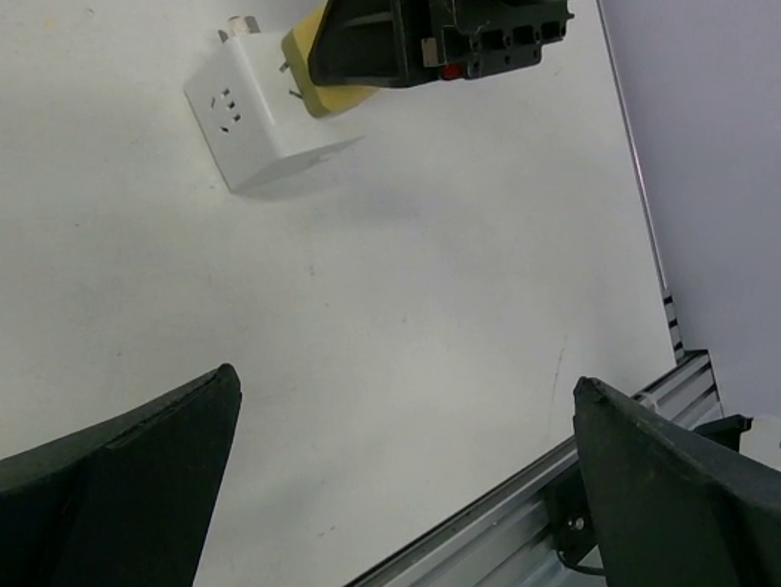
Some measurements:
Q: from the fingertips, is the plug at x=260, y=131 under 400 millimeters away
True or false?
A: True
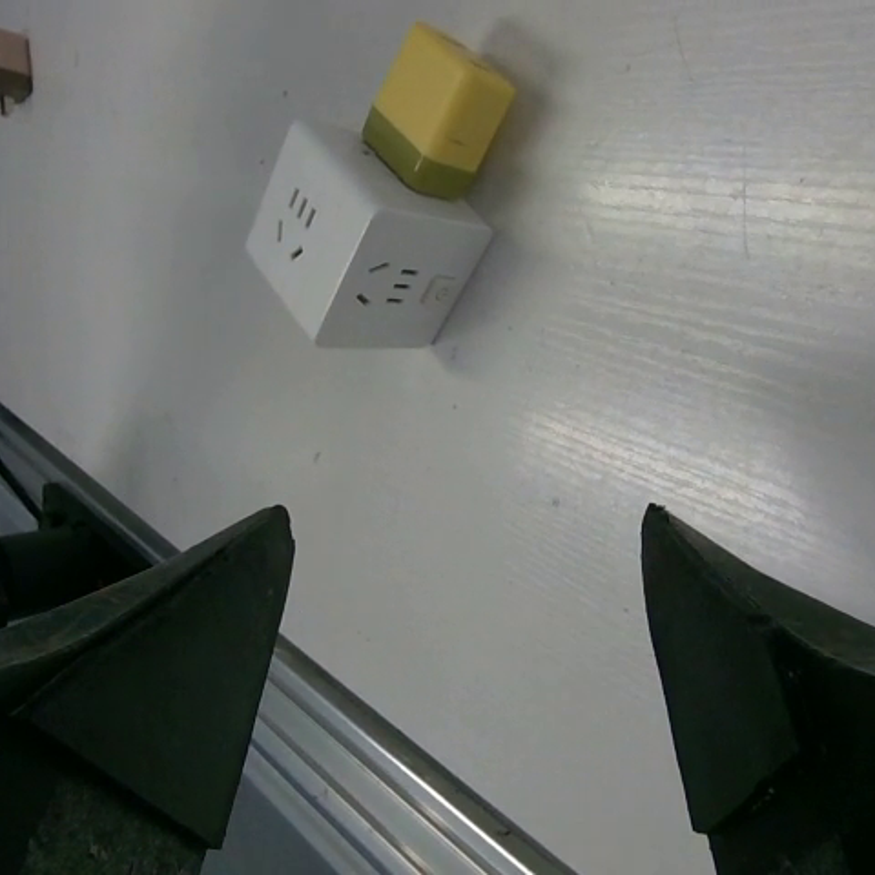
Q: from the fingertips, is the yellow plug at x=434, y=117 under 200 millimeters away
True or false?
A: True
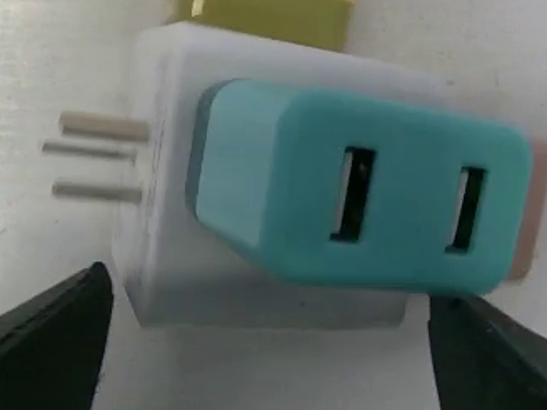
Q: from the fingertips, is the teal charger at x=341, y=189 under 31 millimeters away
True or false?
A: False
